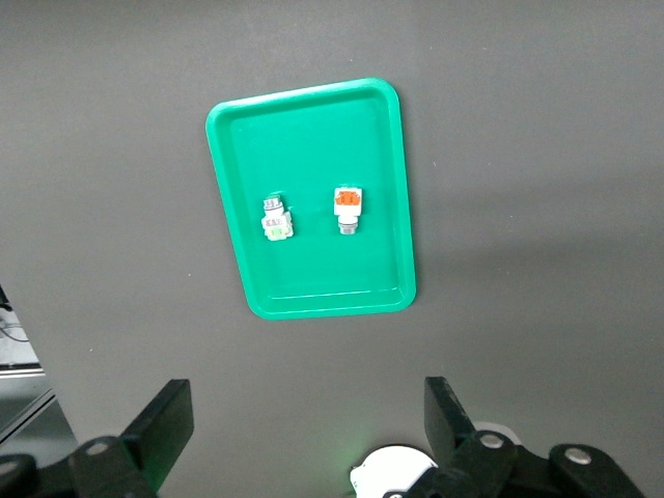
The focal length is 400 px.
How far away from the viewer does the point at (110, 51) sit?
Answer:
The point at (110, 51) sits 55.9 cm from the camera.
does the point at (580, 85) sit closer to the lens than the point at (340, 317) does
Yes or no?
Answer:
Yes
Is the point at (629, 117) out past 80 cm from the camera? Yes or no?
Answer:
No
What's the range from the camera to the point at (195, 138)?
Answer:
The z-distance from the camera to the point at (195, 138) is 58.7 cm.
Find the distance between the point at (356, 49) and the camera.
Answer:
Seen from the camera, the point at (356, 49) lies at a depth of 51.8 cm.
camera to the point at (517, 213) distance pls
Answer:
The distance between the lens and the point at (517, 213) is 56.4 cm.
